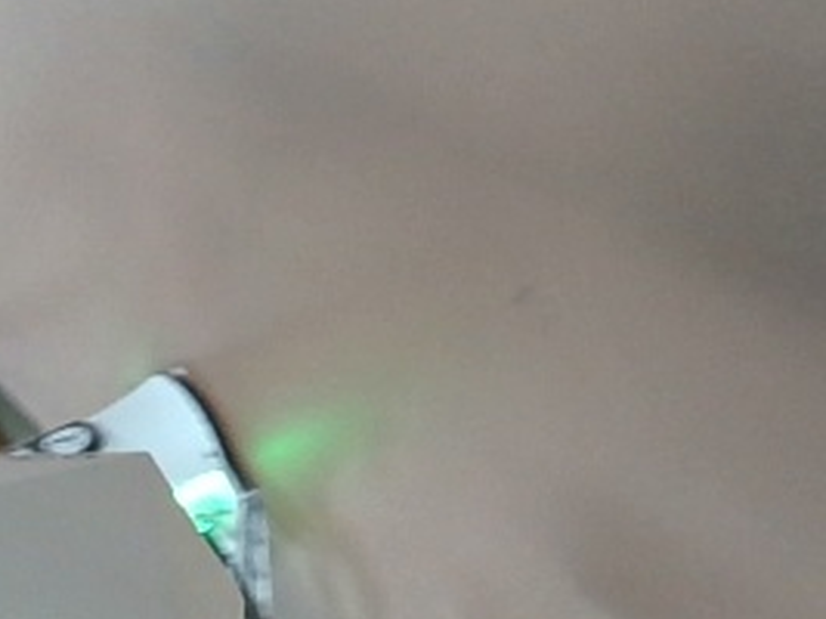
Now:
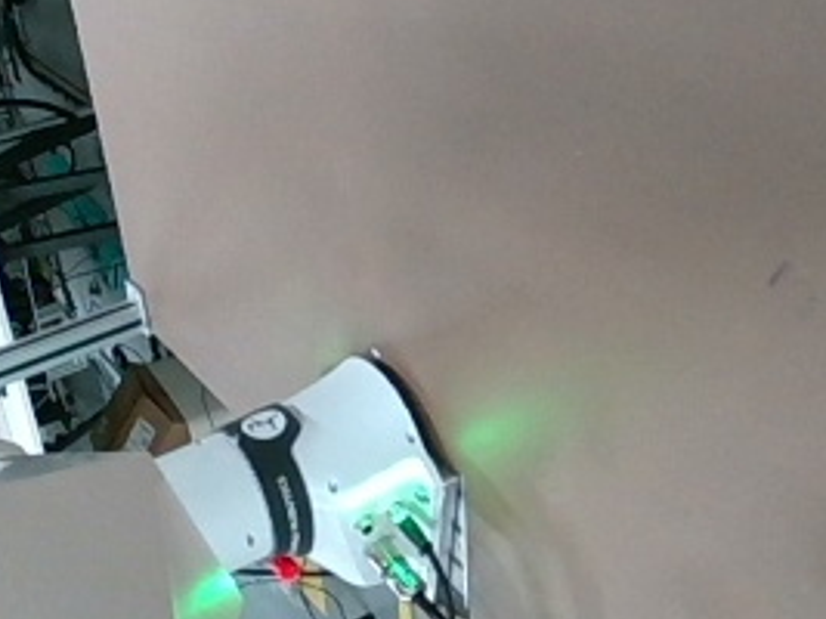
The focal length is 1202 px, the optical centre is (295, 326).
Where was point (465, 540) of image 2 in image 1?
[267, 550]
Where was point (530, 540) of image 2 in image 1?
[321, 549]
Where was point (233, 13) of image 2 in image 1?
[41, 39]
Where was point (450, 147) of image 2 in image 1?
[241, 174]
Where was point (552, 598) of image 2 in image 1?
[342, 604]
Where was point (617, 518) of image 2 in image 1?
[396, 525]
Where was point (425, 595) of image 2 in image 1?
hidden
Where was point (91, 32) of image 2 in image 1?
out of view
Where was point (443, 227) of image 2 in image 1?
[237, 250]
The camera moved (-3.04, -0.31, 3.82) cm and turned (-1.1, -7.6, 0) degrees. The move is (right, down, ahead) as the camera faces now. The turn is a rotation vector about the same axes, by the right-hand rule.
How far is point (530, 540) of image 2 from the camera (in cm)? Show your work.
In image 1: (321, 549)
Lens distortion: small
Corrected for the turn = (321, 549) rotated by (1.1, 7.6, 0) degrees = (482, 528)
Shift in x = 482 - 530 = -48 px
Pixels from centre = 482 - 295 = 187 px
Depth = (focal length * move right - pixels from centre * move ahead) / shift = (1202 * (-3.04) - 187 * 3.82) / (-48) = (-3654.08 - 714.34) / (-48) = -4368.42 / (-48) = 91.0 cm
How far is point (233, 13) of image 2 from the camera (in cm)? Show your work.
In image 1: (41, 39)
Lens distortion: small
Corrected for the turn = (41, 39) rotated by (1.1, 7.6, 0) degrees = (203, 20)
Shift in x = 203 - 233 = -30 px
Pixels from centre = 203 - 295 = -92 px
Depth = (focal length * move right - pixels from centre * move ahead) / shift = (1202 * (-3.04) - (-92) * 3.82) / (-30) = (-3654.08 - (-351.44)) / (-30) = -3302.64 / (-30) = 110.1 cm
